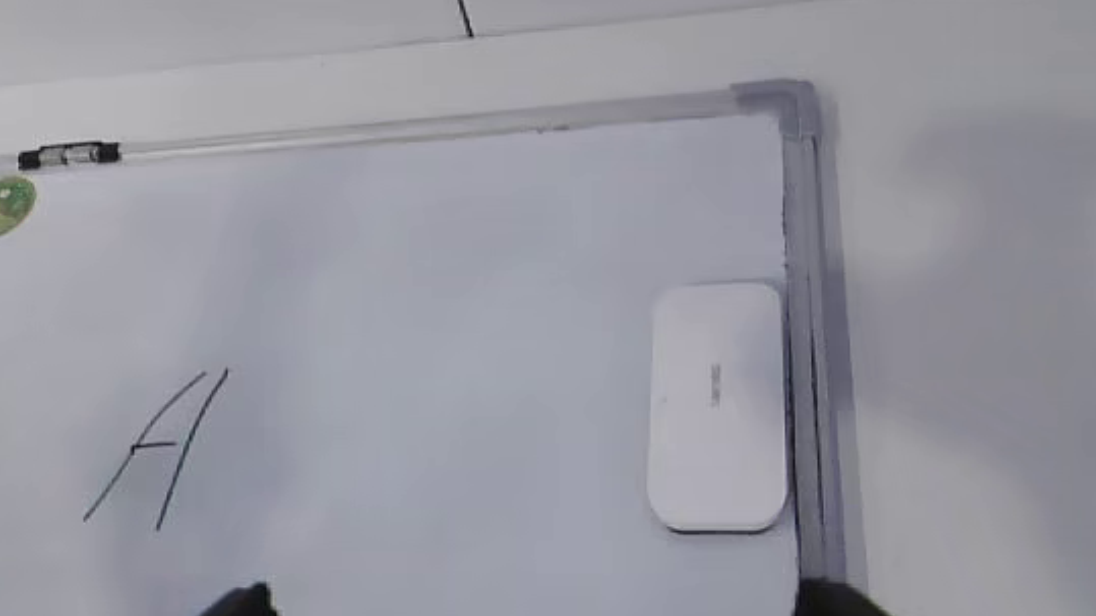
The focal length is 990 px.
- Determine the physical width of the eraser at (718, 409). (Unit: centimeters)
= 6.1
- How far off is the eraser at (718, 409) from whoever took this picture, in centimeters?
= 46.4
